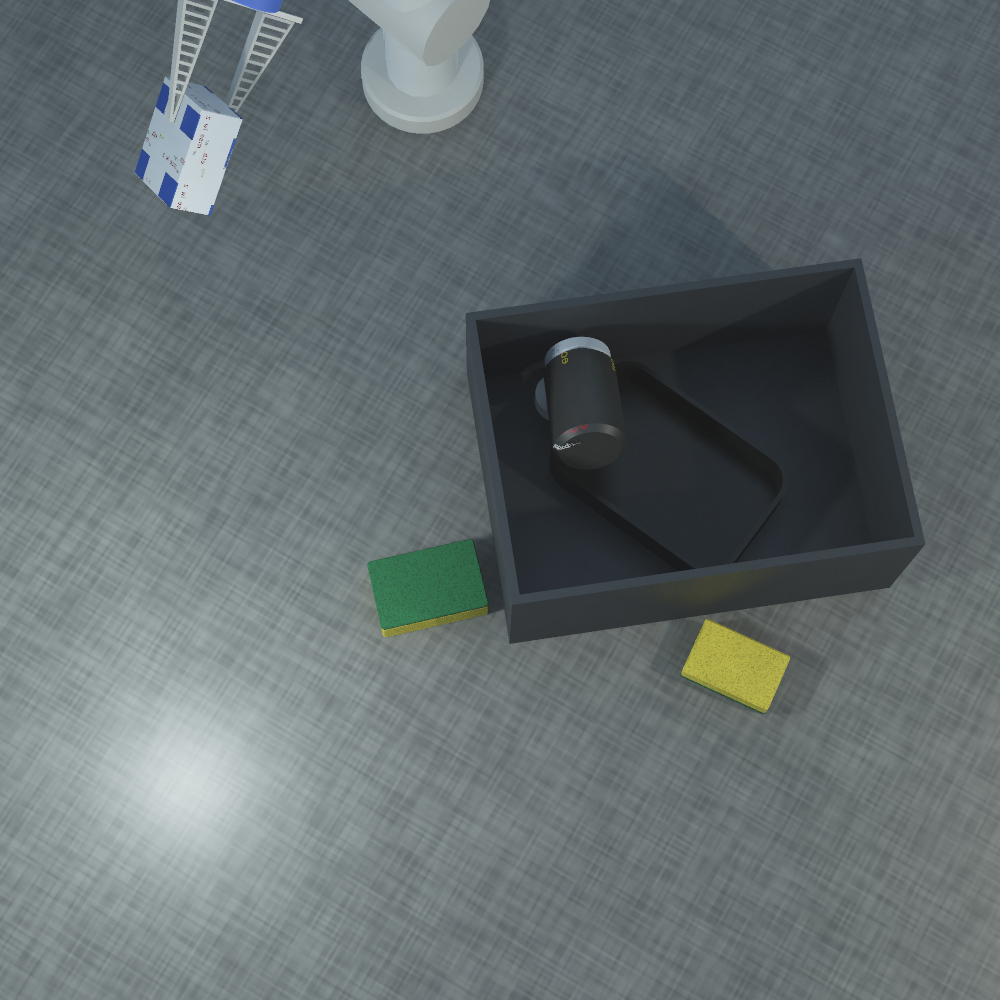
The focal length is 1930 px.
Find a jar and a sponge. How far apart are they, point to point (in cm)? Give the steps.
Jar: pixel (583, 404), depth ~ 189.3 cm
Sponge: pixel (735, 666), depth ~ 195.0 cm
Offset in the image plane ~ 30.5 cm
Depth offset = 195.0 - 189.3 = 5.7 cm
Distance = sqrt(offset in the image plane**2 + depth offset**2) = sqrt(30.5**2 + 5.7**2) = 31.0 cm
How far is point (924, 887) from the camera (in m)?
1.915
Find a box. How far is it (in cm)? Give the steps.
Location: (188, 149)
Edge pixels: (169, 207), (206, 88)
Span in pixels = sqrt((206 - 169)**2 + (207 - 88)**2) = 125 px
Physical span ~ 12.3 cm
Depth = focal length * physical span / span in pixels = 1930 * 12.3 / 125 = 189.9 cm
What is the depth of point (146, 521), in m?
2.017
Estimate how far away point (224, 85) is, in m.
2.165
